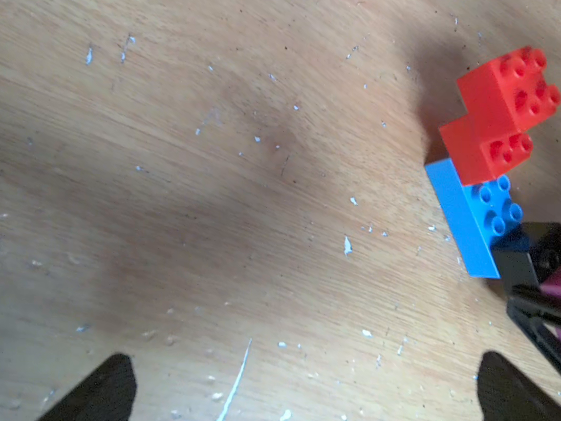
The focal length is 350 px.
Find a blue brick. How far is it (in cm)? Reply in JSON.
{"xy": [483, 212], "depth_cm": 18.4}
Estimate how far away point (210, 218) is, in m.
0.148
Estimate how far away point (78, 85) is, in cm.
13.7
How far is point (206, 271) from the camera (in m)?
0.144
